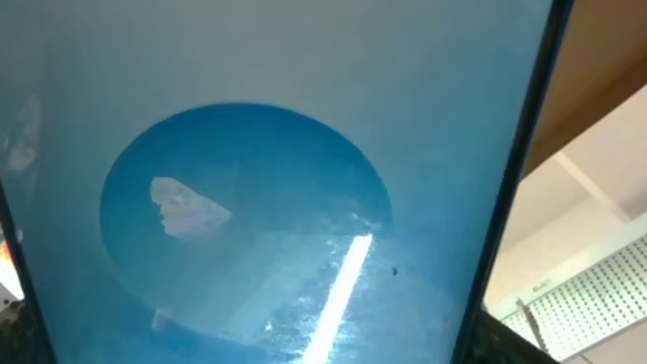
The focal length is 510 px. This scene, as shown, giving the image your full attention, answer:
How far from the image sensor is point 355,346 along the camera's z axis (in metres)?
0.090

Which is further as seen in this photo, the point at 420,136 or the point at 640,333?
the point at 640,333

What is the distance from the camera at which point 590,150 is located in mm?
2234

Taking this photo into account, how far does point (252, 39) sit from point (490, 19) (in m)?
0.028

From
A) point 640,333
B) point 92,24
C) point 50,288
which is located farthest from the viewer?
point 640,333

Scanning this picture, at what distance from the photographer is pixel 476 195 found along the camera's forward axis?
0.244 ft

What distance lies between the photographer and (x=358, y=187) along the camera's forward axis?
7.3 centimetres

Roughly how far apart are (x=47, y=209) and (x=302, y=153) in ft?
0.127

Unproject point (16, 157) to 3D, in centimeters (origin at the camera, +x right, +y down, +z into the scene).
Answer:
(-4.3, -0.3, 6.6)

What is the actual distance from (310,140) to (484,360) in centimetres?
4.8

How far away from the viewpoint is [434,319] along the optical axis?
87 millimetres

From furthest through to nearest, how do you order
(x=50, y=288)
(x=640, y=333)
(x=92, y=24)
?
(x=640, y=333) → (x=50, y=288) → (x=92, y=24)

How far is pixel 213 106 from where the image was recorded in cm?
6.5

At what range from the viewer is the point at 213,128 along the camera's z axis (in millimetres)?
66

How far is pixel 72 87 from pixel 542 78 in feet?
0.196

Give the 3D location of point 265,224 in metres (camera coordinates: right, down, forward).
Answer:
(-0.009, 0.006, 0.075)

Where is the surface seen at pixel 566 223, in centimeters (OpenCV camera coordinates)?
(110.9, 18.5, 246.4)

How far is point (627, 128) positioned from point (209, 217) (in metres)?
2.433

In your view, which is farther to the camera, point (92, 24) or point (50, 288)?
point (50, 288)

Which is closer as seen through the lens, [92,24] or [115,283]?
[92,24]

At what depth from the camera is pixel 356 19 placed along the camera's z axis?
60 millimetres

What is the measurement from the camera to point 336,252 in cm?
7.9
